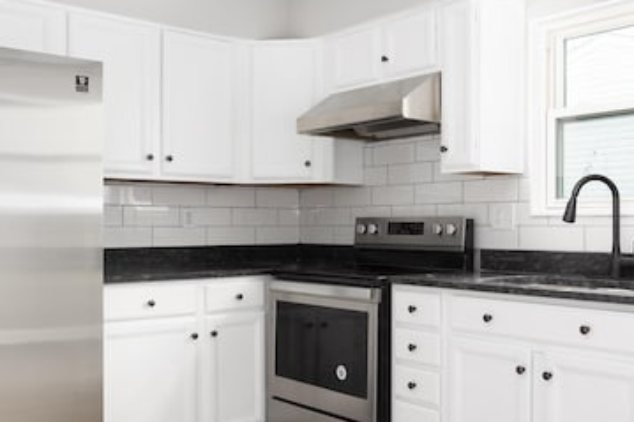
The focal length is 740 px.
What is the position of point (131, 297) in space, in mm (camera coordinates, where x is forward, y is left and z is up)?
(3318, 815, -382)

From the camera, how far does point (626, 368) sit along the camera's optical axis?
229cm

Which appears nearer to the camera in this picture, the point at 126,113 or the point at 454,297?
the point at 454,297

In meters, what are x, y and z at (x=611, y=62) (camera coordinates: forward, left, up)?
(3.16, -1.28, 0.64)

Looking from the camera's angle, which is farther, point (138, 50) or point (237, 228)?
point (237, 228)

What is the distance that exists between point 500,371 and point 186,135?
6.62ft

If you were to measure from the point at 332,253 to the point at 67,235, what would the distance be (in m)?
1.83

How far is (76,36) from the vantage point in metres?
3.51

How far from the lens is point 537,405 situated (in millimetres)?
2548

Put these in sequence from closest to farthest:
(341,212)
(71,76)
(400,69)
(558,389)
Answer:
(558,389)
(71,76)
(400,69)
(341,212)

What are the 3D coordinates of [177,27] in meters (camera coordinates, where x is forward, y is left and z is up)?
(3.95, 0.73, 0.96)

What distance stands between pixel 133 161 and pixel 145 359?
3.13ft

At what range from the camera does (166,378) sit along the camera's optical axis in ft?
11.2

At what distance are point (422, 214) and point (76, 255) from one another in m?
1.74

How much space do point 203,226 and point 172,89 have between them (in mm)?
829

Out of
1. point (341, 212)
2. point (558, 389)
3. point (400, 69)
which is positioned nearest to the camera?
point (558, 389)

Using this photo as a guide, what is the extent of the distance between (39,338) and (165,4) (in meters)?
1.98

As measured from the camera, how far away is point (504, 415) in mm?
2669

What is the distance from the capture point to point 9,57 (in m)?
2.81

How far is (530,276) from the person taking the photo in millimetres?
3164

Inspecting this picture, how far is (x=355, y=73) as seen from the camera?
3.81 m

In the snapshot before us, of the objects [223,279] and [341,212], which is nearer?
[223,279]

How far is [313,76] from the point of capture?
4099mm
